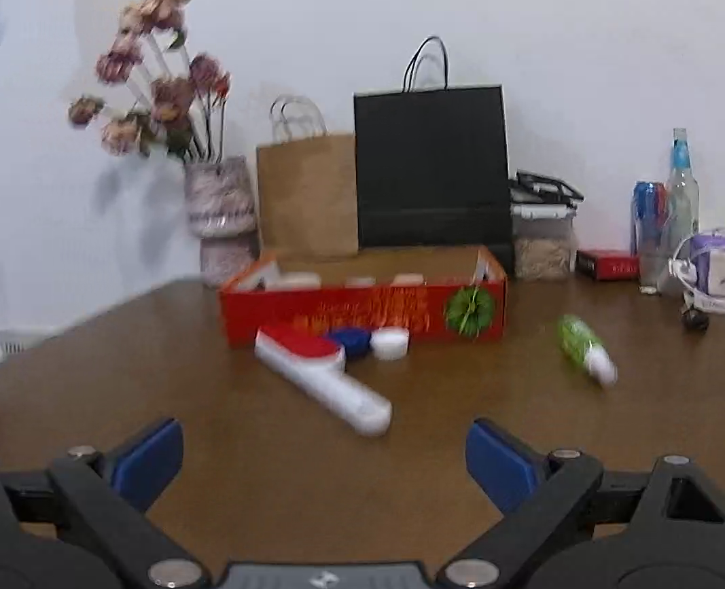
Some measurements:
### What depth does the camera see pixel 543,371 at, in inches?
Approx. 18.1 in.

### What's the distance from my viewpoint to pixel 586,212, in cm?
Approx. 85.7 cm.

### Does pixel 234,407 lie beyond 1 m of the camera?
Nope.

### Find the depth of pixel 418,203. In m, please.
Approx. 0.814 m.

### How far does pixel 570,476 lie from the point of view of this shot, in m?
Approx. 0.082 m.

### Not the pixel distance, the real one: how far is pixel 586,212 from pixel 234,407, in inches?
Approx. 28.4 in.

